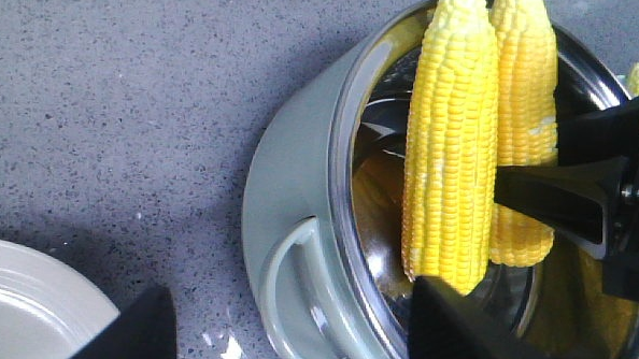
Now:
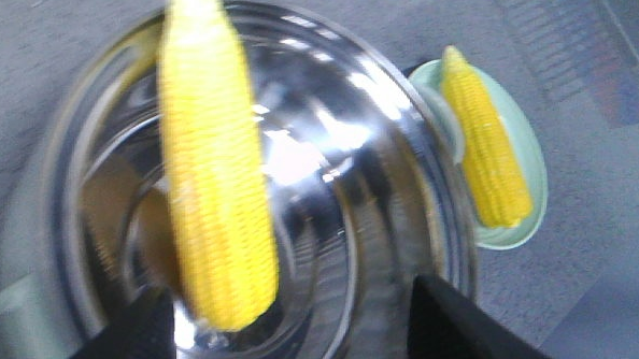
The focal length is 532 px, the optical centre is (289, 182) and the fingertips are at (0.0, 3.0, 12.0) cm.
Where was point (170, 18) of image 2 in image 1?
[441, 8]
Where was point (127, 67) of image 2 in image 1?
[398, 45]
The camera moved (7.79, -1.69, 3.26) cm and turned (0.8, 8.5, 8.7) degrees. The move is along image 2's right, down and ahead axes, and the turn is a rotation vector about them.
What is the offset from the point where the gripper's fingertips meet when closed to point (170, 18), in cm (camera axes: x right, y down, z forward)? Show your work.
Same point in image 1: (441, 8)
Lens distortion: small
With the camera's turn undone = (441, 8) rotated by (-0.8, -8.5, -8.7) degrees = (332, 6)
Disparity in x = 332 - 170 = 162 px
Pixels from centre = 332 - 289 = 43 px
Depth = (focal length × move right - pixels from centre × move ahead) / disparity = (532 × 7.79 - 43 × 3.26) / 162 = (4144.28 - 140.18) / 162 = 4004.1 / 162 = 24.7 cm
Right of the camera = (x - centre x) × depth / focal length = (170 - 289) × 24.7 / 532 = -5.5 cm
Down from the camera = (y - centre y) × depth / focal length = (18 - 182) × 24.7 / 532 = -7.6 cm
Offset = (right, down, depth) - fingertips = (-5.5, -7.6, 24.7) - (0.0, 3.0, 12.0) = (-5.5, -10.6, 12.7) cm
Between the fingers? no
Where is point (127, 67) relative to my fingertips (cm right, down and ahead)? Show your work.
Same point in image 1: (398, 45)
Lens distortion: small
With the camera's turn undone = (398, 45) rotated by (-0.8, -8.5, -8.7) degrees = (297, 46)
Disparity in x = 297 - 127 = 170 px
Pixels from centre = 297 - 289 = 8 px
Depth = (focal length × move right - pixels from centre × move ahead) / disparity = (532 × 7.79 - 8 × 3.26) / 170 = (4144.28 - 26.08) / 170 = 4118.2 / 170 = 24.2 cm
Right of the camera = (x - centre x) × depth / focal length = (127 - 289) × 24.2 / 532 = -7.4 cm
Down from the camera = (y - centre y) × depth / focal length = (67 - 182) × 24.2 / 532 = -5.2 cm
Offset = (right, down, depth) - fingertips = (-7.4, -5.2, 24.2) - (0.0, 3.0, 12.0) = (-7.4, -8.2, 12.2) cm
Between the fingers? no
